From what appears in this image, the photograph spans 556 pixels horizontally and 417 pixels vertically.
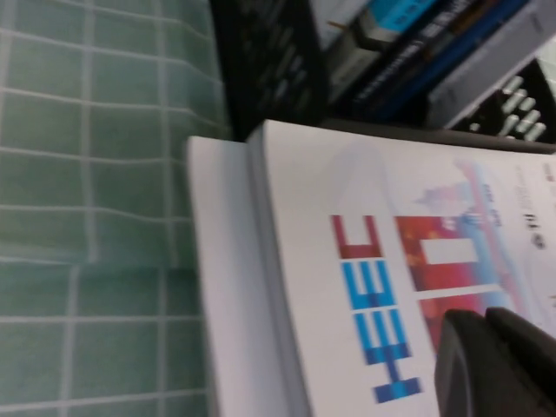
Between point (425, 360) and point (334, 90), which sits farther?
point (334, 90)

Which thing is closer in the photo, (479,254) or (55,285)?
(55,285)

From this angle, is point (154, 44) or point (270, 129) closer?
point (270, 129)

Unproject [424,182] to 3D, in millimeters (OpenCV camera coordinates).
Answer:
(89, -20, 328)

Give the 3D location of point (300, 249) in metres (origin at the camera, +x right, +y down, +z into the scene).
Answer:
(0.010, 0.018, 0.262)

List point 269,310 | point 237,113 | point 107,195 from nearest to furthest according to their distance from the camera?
1. point 269,310
2. point 107,195
3. point 237,113

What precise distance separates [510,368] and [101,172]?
276mm

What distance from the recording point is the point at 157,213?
0.320 meters

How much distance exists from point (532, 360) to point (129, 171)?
27.6 cm

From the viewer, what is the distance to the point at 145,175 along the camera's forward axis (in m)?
0.329

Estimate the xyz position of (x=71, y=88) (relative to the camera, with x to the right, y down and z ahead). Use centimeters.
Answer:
(-13.0, -7.9, 33.4)

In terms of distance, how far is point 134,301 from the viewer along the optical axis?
290 millimetres

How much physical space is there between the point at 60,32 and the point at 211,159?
159mm

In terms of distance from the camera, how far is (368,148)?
1.024 ft

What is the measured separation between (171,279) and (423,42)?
197 mm

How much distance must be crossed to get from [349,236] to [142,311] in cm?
12.0

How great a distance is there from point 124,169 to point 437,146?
0.651 ft

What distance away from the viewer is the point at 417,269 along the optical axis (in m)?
0.296

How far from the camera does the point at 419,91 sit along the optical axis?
333 mm

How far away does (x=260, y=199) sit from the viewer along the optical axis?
270mm

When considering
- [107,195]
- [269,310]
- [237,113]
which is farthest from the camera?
[237,113]

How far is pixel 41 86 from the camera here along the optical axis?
325 mm

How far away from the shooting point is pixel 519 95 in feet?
1.494
